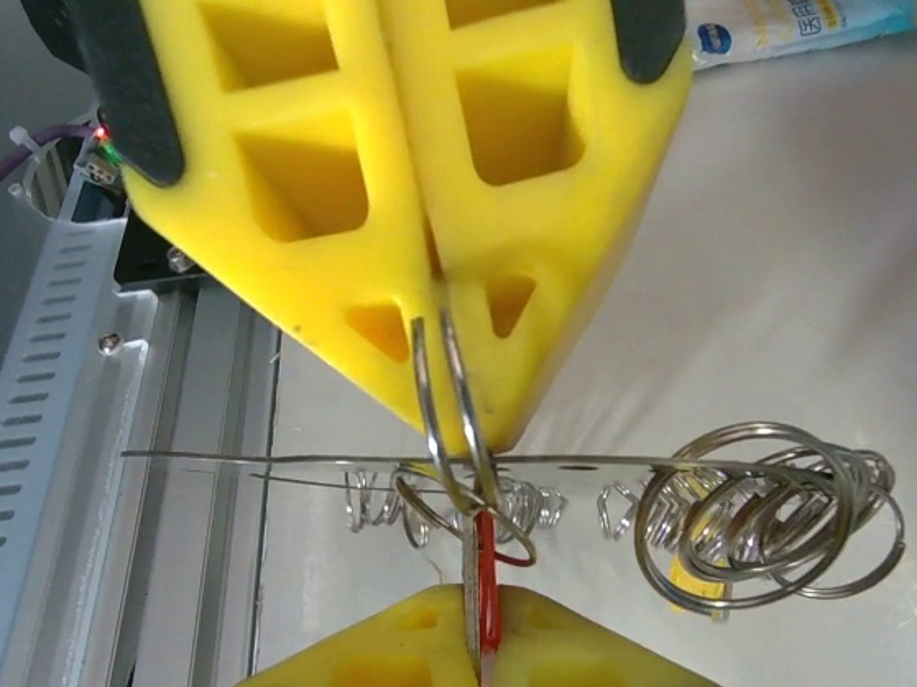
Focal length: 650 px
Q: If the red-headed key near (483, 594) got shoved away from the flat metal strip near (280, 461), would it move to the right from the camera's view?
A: Yes.
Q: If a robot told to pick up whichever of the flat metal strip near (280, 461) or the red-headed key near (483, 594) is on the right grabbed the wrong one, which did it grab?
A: The flat metal strip.
